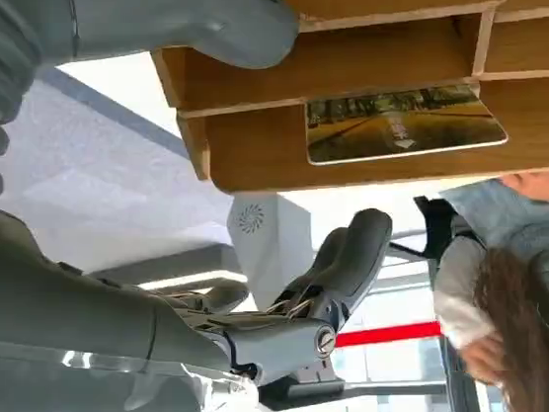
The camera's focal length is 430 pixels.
Input: What's the distance to the spot at [124, 97] from the camera position?
Output: About 33 cm.
Input: Please identify which of the spot at [261, 262] and the spot at [223, 128] is nearest the camera.
Output: The spot at [223, 128].
Input: Which is farther from the spot the photo was taken from, the spot at [533, 272] or the spot at [444, 143]?
Output: The spot at [533, 272].
Input: distance from camera to the spot at [506, 31]?
Output: About 14 cm.
Input: Work out how far the spot at [506, 64] is from the camera's viewpoint.
Output: About 14 cm.
